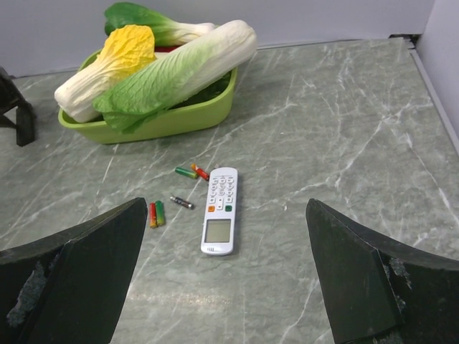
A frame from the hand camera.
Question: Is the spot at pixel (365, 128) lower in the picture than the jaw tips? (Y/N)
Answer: N.

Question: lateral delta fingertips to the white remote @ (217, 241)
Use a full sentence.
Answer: The TCP must translate sideways to align with the white remote @ (217, 241), by 2.0 centimeters to the left.

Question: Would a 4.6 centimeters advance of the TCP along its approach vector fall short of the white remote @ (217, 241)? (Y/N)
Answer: Y

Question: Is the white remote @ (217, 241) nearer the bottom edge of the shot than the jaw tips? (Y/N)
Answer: Y.

